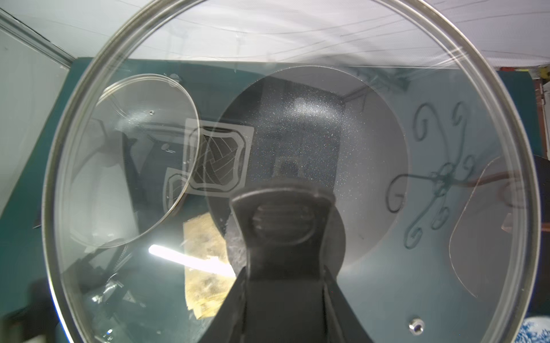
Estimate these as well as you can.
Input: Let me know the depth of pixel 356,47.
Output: roughly 38.9 cm
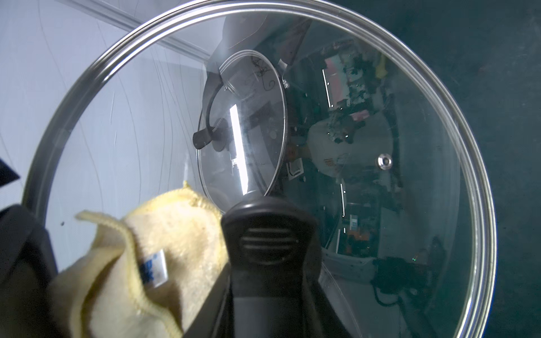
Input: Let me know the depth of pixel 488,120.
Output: roughly 18.8 cm
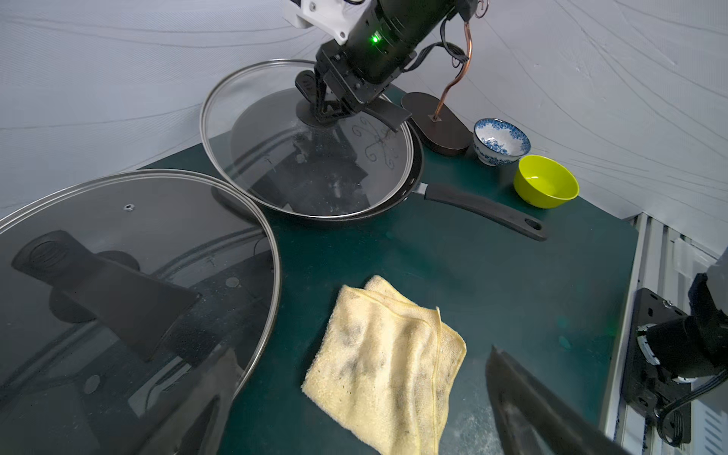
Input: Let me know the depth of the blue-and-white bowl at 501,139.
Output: roughly 54.2 cm
